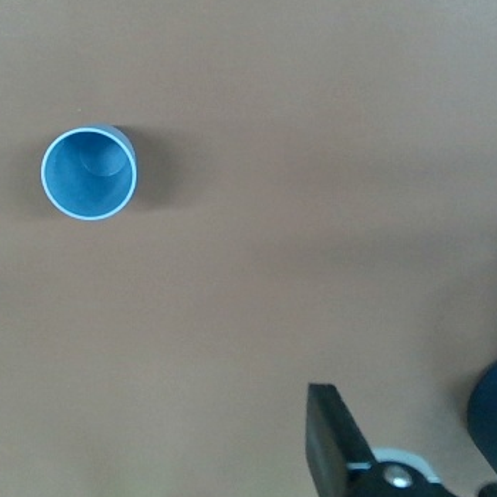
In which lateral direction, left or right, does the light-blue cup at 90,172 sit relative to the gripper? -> Left.
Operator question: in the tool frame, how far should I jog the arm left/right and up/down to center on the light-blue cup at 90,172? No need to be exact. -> Left 8 centimeters and up 4 centimeters.
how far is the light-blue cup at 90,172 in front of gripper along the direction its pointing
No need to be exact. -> 41 centimeters.
